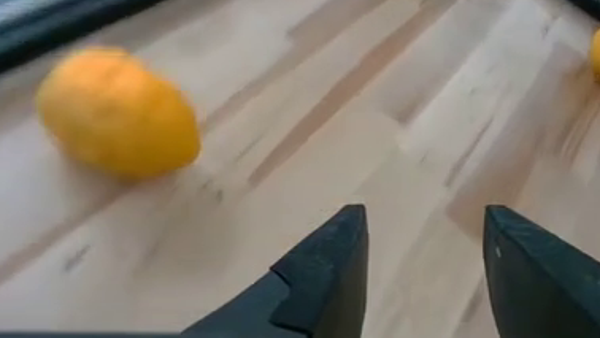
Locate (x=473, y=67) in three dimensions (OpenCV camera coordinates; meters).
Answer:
(0.146, -0.086, 0.414)

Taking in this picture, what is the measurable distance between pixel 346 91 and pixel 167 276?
0.571 feet

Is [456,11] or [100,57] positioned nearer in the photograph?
[100,57]

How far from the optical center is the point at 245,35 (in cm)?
36.5

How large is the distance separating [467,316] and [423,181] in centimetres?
8.9

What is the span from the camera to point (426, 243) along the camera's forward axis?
30.1 centimetres

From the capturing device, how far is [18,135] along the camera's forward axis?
0.923 ft

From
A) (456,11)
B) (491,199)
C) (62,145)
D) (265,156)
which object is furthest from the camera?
(456,11)

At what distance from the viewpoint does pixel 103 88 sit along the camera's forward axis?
24.6 cm

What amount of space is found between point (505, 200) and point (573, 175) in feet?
0.257

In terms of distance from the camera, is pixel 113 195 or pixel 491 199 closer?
pixel 113 195

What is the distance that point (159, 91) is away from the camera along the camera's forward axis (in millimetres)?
256

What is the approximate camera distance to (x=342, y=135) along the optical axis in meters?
0.334

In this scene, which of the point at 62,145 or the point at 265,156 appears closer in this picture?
the point at 62,145

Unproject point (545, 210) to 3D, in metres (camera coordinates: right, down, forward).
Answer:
(0.171, 0.029, 0.339)

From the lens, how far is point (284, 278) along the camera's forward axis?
0.073m

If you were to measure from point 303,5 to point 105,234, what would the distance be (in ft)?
0.762

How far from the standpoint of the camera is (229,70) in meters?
0.343

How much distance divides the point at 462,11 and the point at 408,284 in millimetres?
291

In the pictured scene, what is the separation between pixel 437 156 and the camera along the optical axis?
13.54 inches

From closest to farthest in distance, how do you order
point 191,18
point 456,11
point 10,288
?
point 10,288 < point 191,18 < point 456,11

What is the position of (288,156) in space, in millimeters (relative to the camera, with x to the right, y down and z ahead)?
(-6, -8, 315)

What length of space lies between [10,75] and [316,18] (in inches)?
8.05
